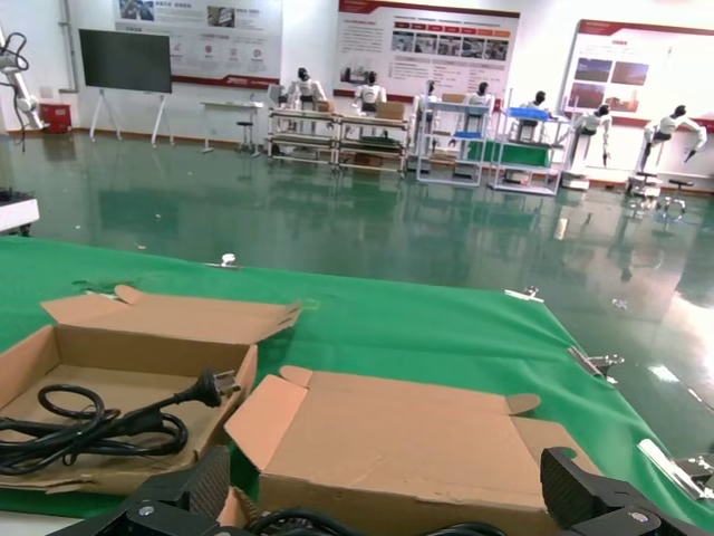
nearest pick (the spot at (98, 193), the spot at (253, 116))	The spot at (98, 193).
proximity winner the spot at (540, 51) vs the spot at (430, 252)	The spot at (430, 252).
more distant of the spot at (523, 27) / the spot at (389, 411)	The spot at (523, 27).
true distance the spot at (540, 51) to the spot at (98, 193)	5.46 meters.
the spot at (327, 36) depth (from camera)	5.72 meters.
